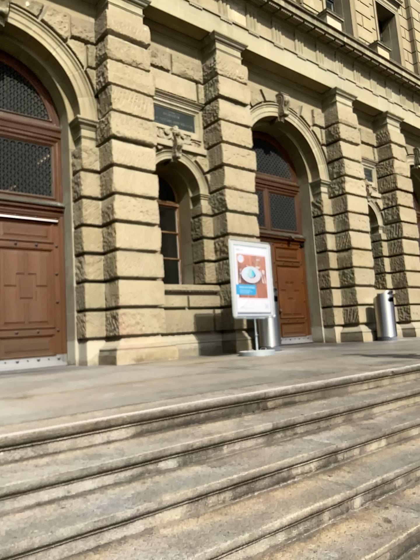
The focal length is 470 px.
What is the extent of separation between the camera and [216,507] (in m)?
2.29

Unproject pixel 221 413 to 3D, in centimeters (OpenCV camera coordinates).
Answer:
(8, 95, 322)

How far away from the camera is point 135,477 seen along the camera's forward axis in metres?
2.36

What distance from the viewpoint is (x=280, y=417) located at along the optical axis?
3.29 metres

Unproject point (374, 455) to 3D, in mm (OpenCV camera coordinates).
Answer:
(1061, 1164, 3029)

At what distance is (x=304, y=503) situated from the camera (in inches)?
92.5

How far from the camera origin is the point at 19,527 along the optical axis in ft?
6.22

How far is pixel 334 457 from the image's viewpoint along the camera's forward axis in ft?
9.65

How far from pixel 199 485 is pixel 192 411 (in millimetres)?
809

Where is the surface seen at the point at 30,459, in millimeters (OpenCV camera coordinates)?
(-875, 910, 2311)

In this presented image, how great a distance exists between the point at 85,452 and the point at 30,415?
460mm

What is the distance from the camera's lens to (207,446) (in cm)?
280

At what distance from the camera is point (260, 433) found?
3.09 meters

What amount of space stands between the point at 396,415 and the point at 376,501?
1.26 m

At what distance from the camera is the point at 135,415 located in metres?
2.90
